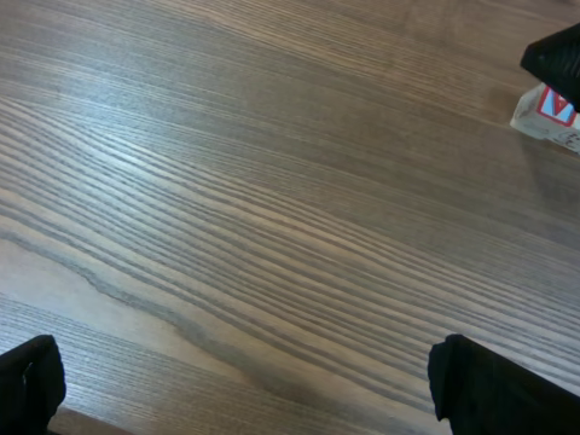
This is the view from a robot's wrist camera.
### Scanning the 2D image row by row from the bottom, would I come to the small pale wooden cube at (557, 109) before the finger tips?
No.

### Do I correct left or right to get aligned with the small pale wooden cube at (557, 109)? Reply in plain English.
To reach the small pale wooden cube at (557, 109), the hand has to go right.

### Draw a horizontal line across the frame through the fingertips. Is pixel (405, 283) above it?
Yes.

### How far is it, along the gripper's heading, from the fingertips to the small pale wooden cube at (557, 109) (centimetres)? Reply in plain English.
The forward distance from the fingertips along the gripper's axis to the small pale wooden cube at (557, 109) is 24 cm.

